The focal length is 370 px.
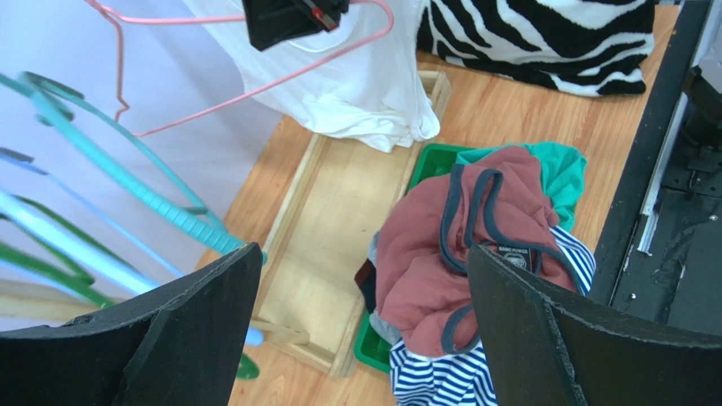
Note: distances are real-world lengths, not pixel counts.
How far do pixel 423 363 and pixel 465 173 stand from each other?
25.3cm

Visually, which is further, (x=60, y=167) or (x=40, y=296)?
(x=60, y=167)

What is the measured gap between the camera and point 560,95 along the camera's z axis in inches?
25.23

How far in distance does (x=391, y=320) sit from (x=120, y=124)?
543mm

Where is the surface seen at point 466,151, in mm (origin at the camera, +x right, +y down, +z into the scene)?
(165, -90, 603)

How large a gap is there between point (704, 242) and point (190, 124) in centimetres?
84.6

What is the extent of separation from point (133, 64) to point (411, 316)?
59.0cm

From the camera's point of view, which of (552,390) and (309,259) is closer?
(552,390)

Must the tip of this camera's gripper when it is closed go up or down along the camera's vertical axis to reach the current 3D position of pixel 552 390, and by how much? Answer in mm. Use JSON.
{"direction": "down", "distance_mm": 22}

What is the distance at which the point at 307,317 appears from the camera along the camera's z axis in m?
0.660

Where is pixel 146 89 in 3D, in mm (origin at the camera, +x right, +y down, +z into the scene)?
(-376, -200, 621)

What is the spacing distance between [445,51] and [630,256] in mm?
490

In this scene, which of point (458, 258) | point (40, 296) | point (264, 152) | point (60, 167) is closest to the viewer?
point (40, 296)

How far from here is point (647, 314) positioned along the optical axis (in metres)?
0.478

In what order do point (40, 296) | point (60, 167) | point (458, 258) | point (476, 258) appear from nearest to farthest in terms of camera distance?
point (476, 258), point (40, 296), point (458, 258), point (60, 167)

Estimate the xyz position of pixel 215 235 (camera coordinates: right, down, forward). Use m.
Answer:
(-0.102, 0.020, 0.248)

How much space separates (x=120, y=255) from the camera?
0.671 metres

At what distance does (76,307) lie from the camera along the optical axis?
31.2 centimetres

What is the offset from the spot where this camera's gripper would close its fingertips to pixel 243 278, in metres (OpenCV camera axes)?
(-0.042, 0.006, -0.022)

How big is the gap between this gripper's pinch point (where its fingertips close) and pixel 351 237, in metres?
0.539

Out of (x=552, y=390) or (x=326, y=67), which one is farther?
(x=326, y=67)

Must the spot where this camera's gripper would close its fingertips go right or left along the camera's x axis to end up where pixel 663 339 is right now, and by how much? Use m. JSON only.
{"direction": "right", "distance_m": 0.045}

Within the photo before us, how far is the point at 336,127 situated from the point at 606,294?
1.633ft

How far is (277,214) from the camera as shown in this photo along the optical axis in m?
0.782

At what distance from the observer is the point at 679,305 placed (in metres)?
0.468

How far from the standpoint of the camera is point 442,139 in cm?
69.8

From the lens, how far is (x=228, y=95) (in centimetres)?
75.5
